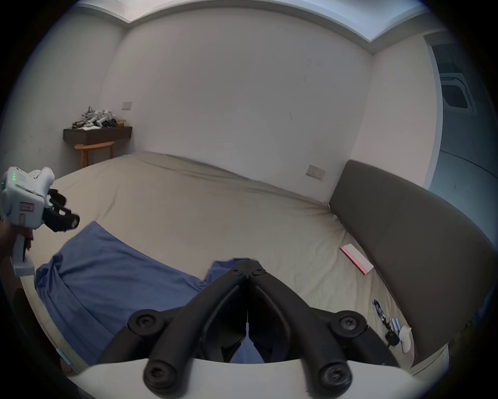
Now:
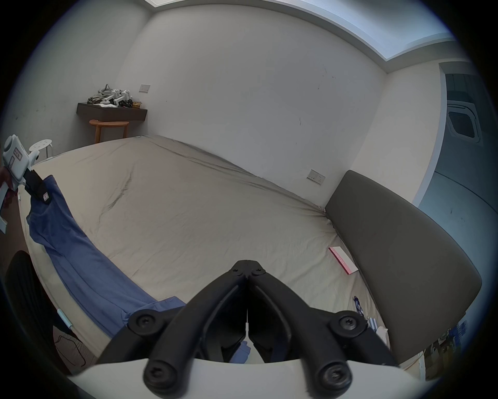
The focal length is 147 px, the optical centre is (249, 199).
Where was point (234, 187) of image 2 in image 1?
[228, 196]
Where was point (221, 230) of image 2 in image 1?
[216, 249]
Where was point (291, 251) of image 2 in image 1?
[300, 261]
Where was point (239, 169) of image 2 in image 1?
[233, 175]
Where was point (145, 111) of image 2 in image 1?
[130, 128]
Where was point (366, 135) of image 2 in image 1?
[361, 121]
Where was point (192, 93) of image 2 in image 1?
[175, 102]
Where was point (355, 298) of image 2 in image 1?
[374, 301]
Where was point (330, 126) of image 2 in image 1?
[322, 117]
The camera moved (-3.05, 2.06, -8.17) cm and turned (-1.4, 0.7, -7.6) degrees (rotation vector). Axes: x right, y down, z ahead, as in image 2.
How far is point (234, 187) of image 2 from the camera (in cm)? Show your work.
Match in image 1: (228, 196)
Lens distortion: small
With the camera's turn undone = (228, 196) rotated by (1.4, -0.7, 7.6) degrees = (227, 190)
Disparity in x = 227 - 234 = -7 px, too small to triangulate
Estimated depth ≈ 95.8 cm
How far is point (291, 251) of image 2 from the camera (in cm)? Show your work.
Match in image 1: (300, 261)
Lens distortion: too large to triangulate
Estimated depth ≈ 62.1 cm
